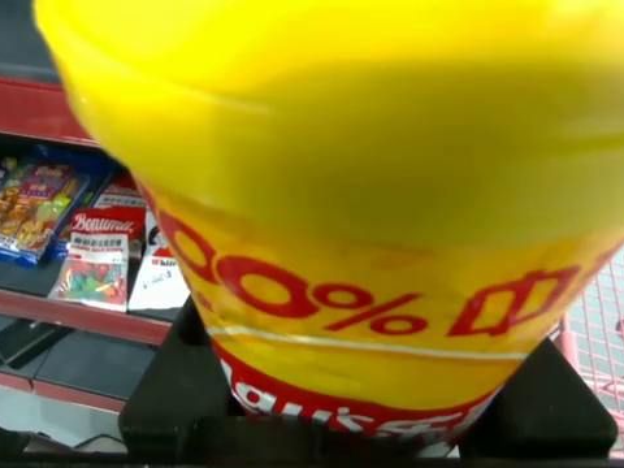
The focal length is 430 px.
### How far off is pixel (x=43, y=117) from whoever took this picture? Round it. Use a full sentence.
Pixel (x=43, y=117) is at a depth of 31 cm.

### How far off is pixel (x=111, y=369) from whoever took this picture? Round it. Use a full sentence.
Pixel (x=111, y=369) is at a depth of 99 cm.

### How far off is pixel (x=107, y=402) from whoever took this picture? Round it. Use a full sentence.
Pixel (x=107, y=402) is at a depth of 98 cm.

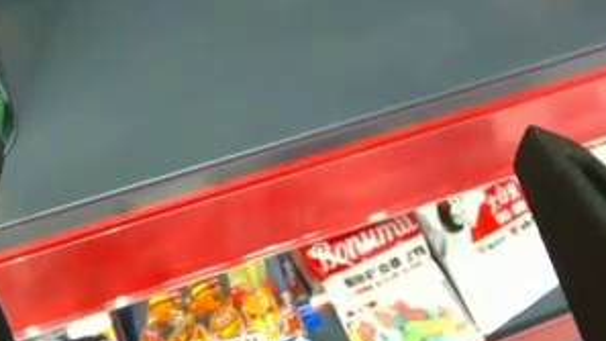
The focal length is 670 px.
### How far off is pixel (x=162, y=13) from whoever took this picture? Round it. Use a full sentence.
Pixel (x=162, y=13) is at a depth of 33 cm.

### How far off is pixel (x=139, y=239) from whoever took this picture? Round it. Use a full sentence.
Pixel (x=139, y=239) is at a depth of 27 cm.

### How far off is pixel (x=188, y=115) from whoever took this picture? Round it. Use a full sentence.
Pixel (x=188, y=115) is at a depth of 29 cm.

